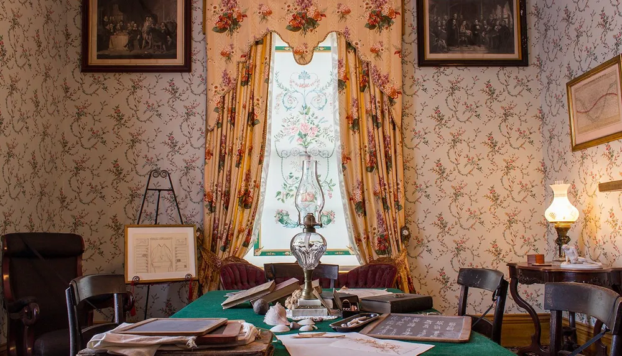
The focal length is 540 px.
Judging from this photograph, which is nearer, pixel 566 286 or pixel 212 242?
pixel 566 286

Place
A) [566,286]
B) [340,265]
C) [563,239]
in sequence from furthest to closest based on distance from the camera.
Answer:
[340,265]
[563,239]
[566,286]

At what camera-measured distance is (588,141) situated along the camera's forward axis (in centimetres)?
406

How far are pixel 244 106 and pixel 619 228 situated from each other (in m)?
3.04

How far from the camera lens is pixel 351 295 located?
6.71 ft

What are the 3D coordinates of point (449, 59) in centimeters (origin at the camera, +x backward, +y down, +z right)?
(-481, -106, 124)

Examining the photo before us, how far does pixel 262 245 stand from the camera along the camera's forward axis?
4.75m

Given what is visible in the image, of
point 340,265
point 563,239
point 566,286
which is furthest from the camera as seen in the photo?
point 340,265

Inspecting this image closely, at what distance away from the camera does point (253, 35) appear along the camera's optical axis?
469cm

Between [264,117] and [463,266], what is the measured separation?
7.20 ft

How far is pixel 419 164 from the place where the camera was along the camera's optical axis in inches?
188

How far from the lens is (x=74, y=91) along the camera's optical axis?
15.5 ft

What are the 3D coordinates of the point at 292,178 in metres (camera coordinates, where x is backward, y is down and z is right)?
(-4.78, 0.01, -0.16)

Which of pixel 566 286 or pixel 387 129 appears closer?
pixel 566 286

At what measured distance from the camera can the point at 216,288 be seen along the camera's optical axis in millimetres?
4539

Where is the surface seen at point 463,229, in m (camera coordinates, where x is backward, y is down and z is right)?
(-4.73, 0.46, 1.34)

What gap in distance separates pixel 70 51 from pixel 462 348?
4.49 metres

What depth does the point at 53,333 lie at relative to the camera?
3.20 meters

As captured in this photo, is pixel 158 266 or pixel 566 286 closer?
pixel 566 286

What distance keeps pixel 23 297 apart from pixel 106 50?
7.84 feet

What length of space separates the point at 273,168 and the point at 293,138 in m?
0.32

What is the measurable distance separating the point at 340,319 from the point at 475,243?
3.15 m

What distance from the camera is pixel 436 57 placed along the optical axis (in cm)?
481
